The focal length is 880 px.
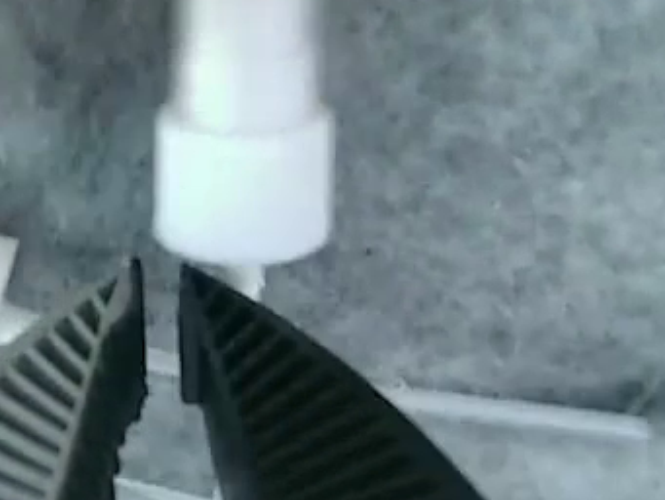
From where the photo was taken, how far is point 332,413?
0.101 metres

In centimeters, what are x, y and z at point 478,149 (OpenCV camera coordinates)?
(2.0, -1.4, 12.5)

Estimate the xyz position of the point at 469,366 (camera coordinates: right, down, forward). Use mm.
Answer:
(21, 18, 139)

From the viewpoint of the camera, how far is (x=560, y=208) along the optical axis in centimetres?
13.0

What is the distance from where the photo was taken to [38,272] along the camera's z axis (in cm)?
12.6

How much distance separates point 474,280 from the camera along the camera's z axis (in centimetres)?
13.3

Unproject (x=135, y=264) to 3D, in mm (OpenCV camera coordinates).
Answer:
(-28, 2, 124)

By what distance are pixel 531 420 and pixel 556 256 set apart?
0.091 feet

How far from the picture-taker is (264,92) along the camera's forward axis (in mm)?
113

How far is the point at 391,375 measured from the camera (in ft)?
0.455

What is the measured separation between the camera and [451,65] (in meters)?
0.120

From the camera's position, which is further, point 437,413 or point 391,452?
point 437,413

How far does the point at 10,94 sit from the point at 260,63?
35 mm

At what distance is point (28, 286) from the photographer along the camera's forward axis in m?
0.127

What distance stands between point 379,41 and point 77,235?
1.99 inches

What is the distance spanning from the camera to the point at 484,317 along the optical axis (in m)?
0.136

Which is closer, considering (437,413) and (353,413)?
(353,413)

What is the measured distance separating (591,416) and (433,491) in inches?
2.41

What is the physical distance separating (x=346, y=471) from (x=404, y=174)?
4.7 cm
